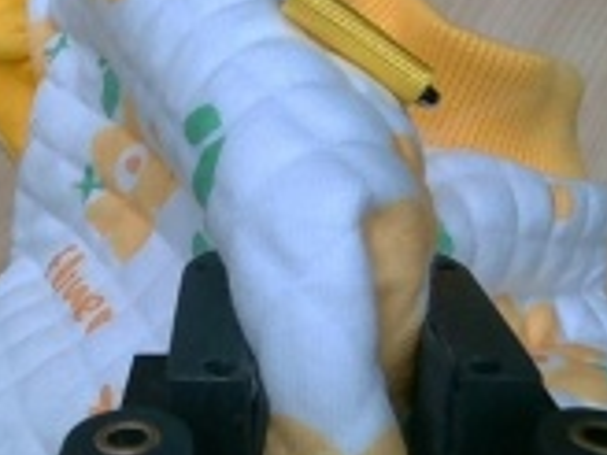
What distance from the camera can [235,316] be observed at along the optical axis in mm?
84

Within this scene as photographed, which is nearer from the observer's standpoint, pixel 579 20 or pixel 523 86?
pixel 523 86

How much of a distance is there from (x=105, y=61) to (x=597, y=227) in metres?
0.088

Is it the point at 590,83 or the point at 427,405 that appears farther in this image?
the point at 590,83

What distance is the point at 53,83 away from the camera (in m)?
0.158

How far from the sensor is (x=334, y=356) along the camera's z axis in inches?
2.99

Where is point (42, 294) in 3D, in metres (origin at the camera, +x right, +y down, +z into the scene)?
(-0.044, 0.011, 0.131)

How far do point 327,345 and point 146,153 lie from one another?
0.065 metres

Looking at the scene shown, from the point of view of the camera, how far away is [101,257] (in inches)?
5.17

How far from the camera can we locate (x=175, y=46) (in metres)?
0.093

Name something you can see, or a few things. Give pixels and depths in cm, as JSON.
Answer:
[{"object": "quilted baby garment", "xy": [268, 194], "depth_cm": 8.1}]

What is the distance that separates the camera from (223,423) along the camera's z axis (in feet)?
0.241

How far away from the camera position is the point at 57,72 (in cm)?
15.8

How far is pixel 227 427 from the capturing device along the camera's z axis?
74 mm

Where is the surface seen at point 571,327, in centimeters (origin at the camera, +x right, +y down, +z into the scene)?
(4.3, 1.6, 13.3)

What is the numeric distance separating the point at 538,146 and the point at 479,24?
0.256 meters

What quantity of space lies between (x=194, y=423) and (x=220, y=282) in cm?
2.2

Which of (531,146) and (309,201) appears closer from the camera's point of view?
(309,201)
